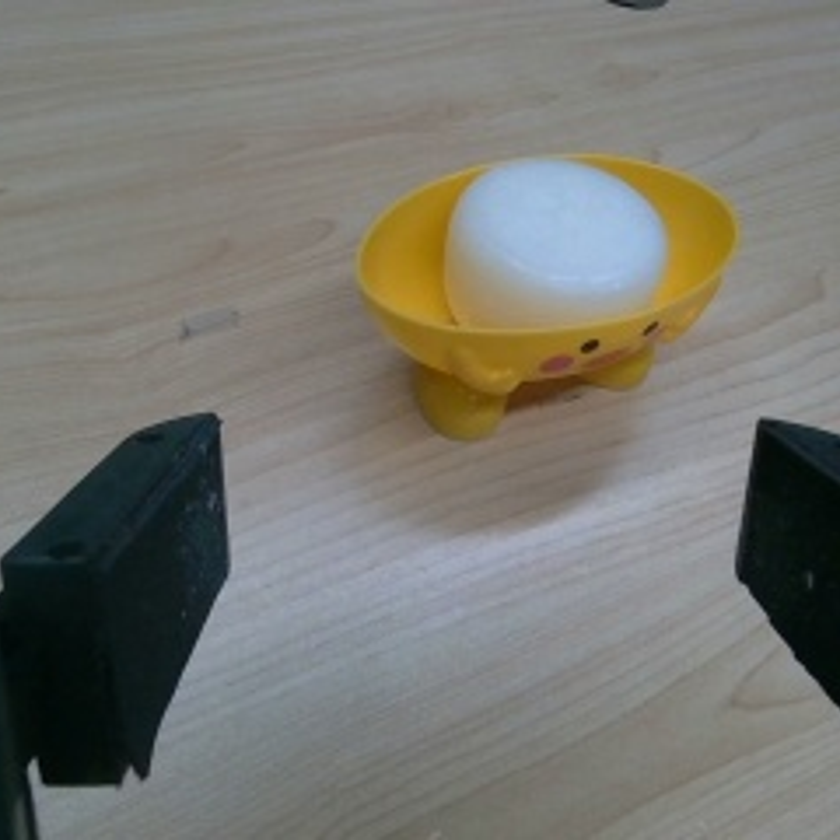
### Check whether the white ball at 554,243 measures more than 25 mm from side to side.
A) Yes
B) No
A

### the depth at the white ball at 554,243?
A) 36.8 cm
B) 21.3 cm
B

